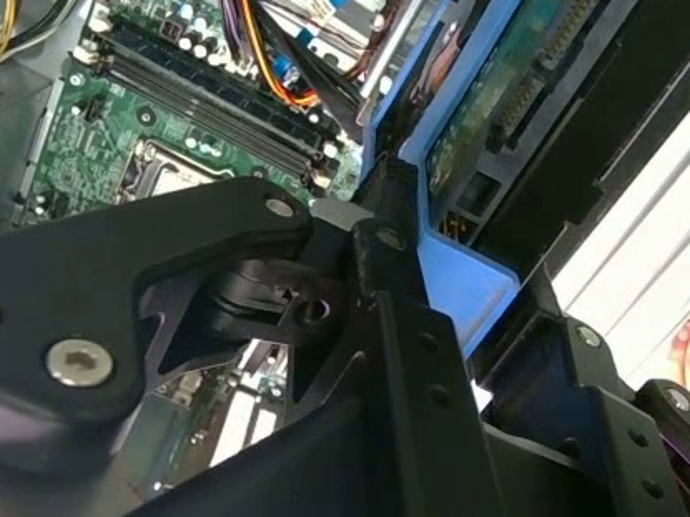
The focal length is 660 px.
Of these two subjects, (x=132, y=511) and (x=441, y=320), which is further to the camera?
(x=441, y=320)

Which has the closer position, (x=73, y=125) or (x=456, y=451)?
(x=456, y=451)

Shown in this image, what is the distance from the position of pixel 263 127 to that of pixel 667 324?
32.7 centimetres

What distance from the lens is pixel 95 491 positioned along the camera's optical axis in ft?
0.239

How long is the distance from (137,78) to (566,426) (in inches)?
14.12

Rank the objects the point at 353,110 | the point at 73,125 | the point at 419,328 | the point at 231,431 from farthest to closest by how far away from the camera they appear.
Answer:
the point at 231,431 > the point at 73,125 > the point at 353,110 > the point at 419,328

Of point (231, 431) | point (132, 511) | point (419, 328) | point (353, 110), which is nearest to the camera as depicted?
point (132, 511)

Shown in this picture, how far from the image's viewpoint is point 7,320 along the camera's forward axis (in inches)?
2.88

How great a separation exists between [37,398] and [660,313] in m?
0.484

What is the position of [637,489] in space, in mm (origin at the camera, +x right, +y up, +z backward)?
(38, -30, -83)

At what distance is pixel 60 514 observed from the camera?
0.069 metres

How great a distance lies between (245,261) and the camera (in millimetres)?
106

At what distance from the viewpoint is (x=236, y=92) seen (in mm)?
396

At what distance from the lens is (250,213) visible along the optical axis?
108mm

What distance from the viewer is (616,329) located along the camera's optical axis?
0.483 m

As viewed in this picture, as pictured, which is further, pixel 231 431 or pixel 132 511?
pixel 231 431

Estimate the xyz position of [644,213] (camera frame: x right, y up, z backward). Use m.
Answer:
(0.205, 0.031, -0.435)

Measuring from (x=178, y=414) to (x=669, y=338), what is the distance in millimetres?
364

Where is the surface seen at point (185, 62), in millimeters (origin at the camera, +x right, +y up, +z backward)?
(-92, 114, -392)

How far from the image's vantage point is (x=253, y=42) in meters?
0.337

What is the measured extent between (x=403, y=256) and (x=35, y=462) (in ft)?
0.219

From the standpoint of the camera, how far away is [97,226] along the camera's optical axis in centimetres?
9.1

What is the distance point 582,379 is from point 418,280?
0.033 m
